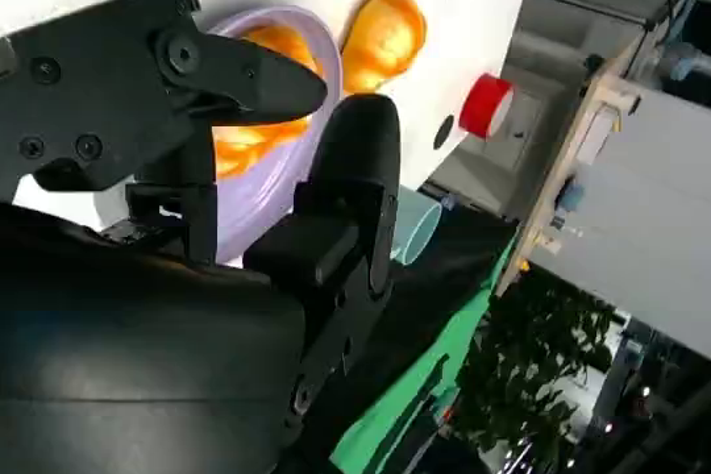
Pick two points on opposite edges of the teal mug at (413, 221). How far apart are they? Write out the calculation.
Real size ≈ 7.7 cm
Opposite edges: (400, 262), (423, 194)
Size in the image = √((423 - 400)² + (262 - 194)²) = 72 px
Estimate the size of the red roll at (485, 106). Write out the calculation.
Real size ≈ 9.1 cm
Opposite edges: (472, 133), (500, 78)
Size in the image = √((500 - 472)² + (133 - 78)²) = 62 px
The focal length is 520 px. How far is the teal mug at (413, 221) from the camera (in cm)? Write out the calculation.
Depth = focal length · real size / size in the image = 520 · 7.7 / 72 = 55.6 cm
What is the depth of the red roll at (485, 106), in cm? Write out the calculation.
Depth = focal length · real size / size in the image = 520 · 9.1 / 62 = 76.3 cm
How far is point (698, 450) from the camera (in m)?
4.021
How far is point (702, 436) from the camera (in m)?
4.003
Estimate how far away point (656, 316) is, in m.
2.300
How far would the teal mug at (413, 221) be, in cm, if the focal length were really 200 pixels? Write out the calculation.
Depth = focal length · real size / size in the image = 200 · 7.7 / 72 = 21.4 cm
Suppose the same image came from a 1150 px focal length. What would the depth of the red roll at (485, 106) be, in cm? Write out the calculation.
Depth = focal length · real size / size in the image = 1150 · 9.1 / 62 = 168.8 cm
